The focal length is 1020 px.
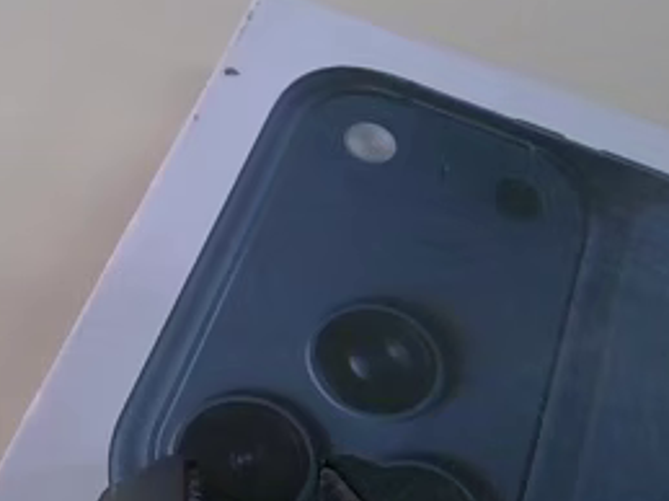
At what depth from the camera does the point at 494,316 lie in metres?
0.125

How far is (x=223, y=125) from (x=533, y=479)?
5.8 centimetres

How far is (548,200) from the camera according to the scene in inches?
5.41

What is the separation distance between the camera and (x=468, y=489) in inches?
4.31

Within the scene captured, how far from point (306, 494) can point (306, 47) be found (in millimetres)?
65

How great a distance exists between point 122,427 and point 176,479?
0.024 meters

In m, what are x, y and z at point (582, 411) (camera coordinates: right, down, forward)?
(0.028, 0.019, 0.119)

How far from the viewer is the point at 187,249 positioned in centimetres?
12.1

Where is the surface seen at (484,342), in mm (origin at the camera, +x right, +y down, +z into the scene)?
(17, 11, 122)

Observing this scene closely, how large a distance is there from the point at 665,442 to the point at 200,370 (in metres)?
0.053

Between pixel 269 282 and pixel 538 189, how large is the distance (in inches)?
1.54

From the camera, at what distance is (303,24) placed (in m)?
0.147

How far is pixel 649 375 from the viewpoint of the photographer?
0.409 ft

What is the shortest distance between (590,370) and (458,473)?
23 mm

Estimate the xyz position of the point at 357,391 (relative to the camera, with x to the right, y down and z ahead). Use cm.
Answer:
(0.2, 1.6, 11.4)

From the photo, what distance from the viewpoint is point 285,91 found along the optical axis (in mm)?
138

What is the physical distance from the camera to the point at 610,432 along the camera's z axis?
0.119 metres

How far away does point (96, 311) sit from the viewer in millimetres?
113
